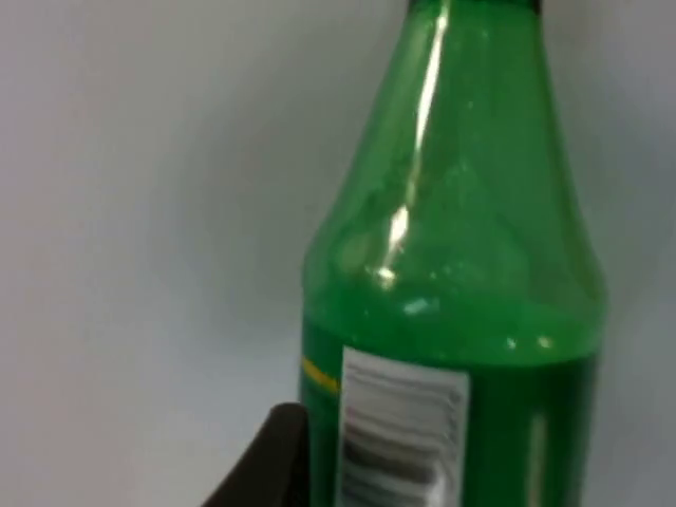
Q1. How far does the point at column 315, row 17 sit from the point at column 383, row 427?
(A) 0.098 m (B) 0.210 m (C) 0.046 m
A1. A

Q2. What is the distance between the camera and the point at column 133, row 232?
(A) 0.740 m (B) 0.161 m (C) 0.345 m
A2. B

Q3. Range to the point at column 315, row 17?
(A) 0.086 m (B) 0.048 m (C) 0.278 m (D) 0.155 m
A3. D

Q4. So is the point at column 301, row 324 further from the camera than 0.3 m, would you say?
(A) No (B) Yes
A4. A

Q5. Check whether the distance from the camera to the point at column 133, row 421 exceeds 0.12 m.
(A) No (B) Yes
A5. B

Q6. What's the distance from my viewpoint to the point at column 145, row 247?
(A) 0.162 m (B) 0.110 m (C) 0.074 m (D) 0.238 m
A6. A

